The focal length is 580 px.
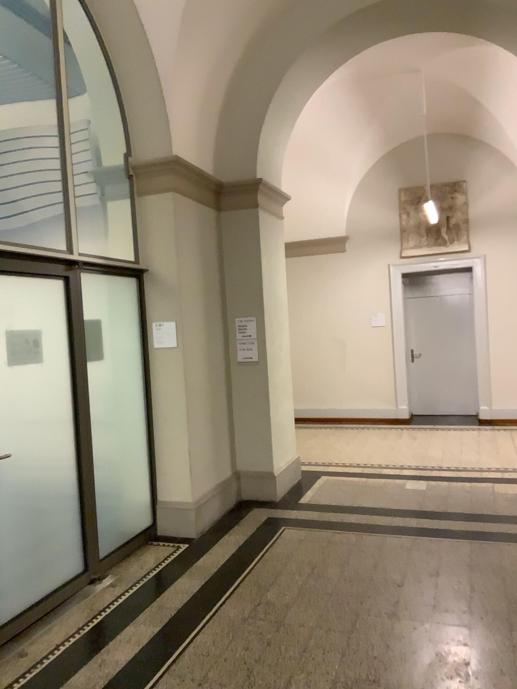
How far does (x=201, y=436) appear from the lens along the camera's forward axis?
4847mm

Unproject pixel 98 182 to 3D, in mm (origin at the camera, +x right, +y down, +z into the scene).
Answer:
(-1336, -1346, 4824)

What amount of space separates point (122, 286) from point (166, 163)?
108 cm

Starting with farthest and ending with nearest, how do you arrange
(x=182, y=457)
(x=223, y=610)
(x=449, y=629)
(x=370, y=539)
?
(x=182, y=457), (x=370, y=539), (x=223, y=610), (x=449, y=629)

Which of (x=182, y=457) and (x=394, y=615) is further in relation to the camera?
(x=182, y=457)

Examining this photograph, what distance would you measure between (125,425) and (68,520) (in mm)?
891

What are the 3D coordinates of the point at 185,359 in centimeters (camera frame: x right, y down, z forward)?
(-60, 12, 475)

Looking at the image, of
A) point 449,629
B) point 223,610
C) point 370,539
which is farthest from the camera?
point 370,539

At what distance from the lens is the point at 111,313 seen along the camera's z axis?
14.2 feet

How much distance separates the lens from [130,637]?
3199 mm

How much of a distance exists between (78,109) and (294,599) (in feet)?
13.1

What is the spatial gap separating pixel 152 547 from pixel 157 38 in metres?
3.84

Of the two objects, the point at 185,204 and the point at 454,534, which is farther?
the point at 185,204

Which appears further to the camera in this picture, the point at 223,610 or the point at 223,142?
the point at 223,142

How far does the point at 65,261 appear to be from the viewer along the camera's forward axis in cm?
379

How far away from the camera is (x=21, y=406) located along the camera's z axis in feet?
11.3

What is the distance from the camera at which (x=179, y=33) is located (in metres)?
4.36

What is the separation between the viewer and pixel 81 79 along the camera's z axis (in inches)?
180

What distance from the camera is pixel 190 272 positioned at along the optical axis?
485 centimetres

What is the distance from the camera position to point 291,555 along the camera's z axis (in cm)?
414

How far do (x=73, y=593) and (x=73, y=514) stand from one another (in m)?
0.48

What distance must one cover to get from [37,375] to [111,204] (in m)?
1.83

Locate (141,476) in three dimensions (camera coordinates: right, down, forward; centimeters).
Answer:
(-94, 107, 469)
